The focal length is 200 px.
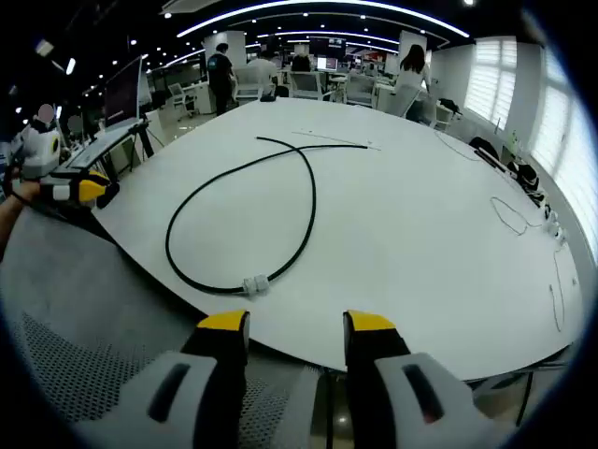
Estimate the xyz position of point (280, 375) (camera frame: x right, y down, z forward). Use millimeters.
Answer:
(-18, 154, 160)

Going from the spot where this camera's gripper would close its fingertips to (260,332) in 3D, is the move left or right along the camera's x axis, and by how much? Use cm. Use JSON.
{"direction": "left", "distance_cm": 4.9}

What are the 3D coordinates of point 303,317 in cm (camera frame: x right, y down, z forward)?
(0.6, 10.9, 21.8)

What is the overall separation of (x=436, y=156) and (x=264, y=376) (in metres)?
0.784

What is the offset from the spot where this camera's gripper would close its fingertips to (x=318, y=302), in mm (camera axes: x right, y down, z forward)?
(20, 33, 106)

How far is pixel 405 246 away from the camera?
29.0 cm

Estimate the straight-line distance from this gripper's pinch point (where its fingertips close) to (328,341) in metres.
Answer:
0.105

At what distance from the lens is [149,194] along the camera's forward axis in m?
0.387

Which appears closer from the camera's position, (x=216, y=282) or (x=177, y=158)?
(x=216, y=282)

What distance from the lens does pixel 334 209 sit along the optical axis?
0.346 meters

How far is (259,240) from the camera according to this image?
29.7cm

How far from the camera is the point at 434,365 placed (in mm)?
45

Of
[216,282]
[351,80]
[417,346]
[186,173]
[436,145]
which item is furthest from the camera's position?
[351,80]

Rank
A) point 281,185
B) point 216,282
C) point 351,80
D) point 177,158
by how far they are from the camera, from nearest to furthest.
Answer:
point 216,282, point 281,185, point 177,158, point 351,80

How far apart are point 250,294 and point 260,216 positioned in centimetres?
14.4

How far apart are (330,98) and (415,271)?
9.145 ft

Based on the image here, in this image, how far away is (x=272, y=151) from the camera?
0.501 m

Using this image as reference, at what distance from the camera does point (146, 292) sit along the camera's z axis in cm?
22.4

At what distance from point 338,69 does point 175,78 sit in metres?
4.659

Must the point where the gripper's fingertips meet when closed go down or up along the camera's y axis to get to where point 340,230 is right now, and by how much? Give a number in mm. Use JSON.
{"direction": "up", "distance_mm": 55}

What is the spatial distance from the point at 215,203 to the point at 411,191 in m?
0.423

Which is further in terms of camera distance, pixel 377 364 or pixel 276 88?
pixel 276 88

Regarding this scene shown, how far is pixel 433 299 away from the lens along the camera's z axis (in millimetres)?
223

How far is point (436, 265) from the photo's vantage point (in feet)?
0.859

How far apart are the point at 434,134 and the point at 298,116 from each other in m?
0.701

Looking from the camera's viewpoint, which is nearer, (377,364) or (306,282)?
(377,364)

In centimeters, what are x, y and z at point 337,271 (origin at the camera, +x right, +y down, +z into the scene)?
(5.4, 6.2, 26.2)
